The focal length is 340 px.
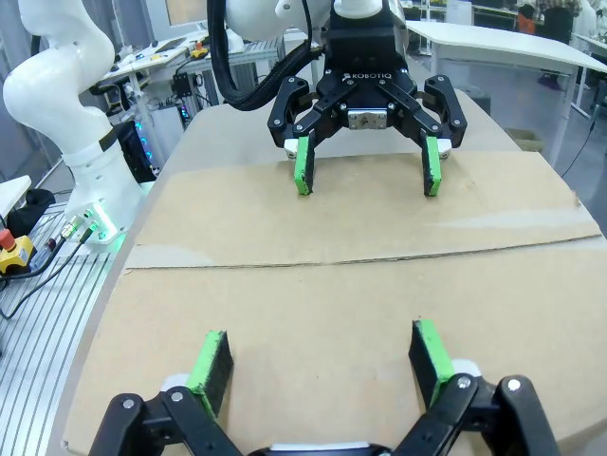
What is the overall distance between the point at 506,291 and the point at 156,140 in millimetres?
2314

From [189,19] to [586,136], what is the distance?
3.58 metres

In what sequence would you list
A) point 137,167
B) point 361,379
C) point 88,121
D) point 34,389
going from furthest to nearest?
point 137,167 → point 88,121 → point 34,389 → point 361,379

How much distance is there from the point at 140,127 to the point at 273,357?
2.27 metres

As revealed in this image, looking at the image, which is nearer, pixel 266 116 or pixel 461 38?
pixel 266 116

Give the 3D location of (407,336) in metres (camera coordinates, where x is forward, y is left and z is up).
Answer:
(0.156, -0.048, -0.049)

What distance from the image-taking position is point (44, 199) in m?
1.04

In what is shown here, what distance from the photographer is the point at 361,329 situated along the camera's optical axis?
0.16 m

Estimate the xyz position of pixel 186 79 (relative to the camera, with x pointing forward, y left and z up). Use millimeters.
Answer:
(1839, 732, 936)

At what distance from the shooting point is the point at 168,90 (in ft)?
6.46

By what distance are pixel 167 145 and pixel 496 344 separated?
2.35 m

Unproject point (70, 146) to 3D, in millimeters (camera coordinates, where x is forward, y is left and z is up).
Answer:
(488, 415, 155)

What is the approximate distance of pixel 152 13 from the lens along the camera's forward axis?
387.6 cm

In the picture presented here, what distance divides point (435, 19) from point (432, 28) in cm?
360.2

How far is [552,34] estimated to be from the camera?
328.4 centimetres

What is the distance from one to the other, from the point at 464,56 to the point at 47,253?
1.55 m

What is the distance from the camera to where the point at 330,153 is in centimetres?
48.9

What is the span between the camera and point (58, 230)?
675mm

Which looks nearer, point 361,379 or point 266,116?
point 361,379

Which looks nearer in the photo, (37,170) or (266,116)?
(266,116)

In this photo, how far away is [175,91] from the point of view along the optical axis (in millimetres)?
1897

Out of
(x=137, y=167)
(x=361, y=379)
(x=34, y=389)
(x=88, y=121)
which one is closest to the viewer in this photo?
(x=361, y=379)

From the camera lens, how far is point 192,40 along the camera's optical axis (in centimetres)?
206.0
